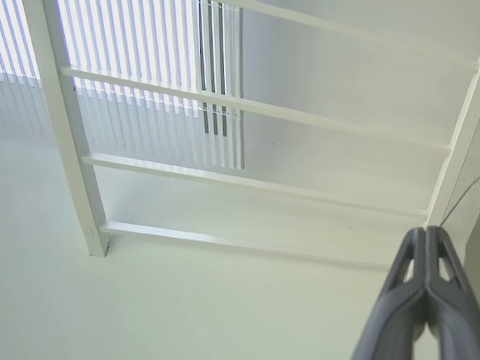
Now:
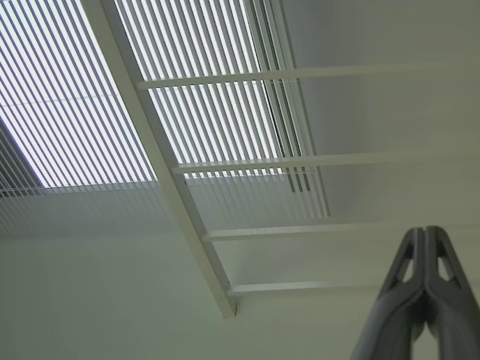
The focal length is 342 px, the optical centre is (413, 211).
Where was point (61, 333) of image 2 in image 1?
out of view
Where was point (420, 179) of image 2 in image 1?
[350, 154]
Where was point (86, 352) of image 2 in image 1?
out of view
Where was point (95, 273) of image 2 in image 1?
out of view
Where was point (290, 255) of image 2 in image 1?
[188, 200]
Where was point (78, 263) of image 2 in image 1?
out of view
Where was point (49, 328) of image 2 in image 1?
out of view
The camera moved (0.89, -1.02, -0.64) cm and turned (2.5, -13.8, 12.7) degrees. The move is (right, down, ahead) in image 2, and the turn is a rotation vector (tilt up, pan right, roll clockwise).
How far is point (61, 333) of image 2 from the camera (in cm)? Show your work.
Match in image 1: out of view, so can't triangulate
Estimated depth ≈ 105.1 cm
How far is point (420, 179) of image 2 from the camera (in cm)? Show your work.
Match in image 1: (350, 154)
Lens distortion: small
With the camera's turn undone = (350, 154) rotated by (-2.5, 13.8, -12.7) degrees = (423, 176)
Shift in x = 423 - 420 = 3 px, too small to triangulate
Estimated depth ≈ 105.4 cm
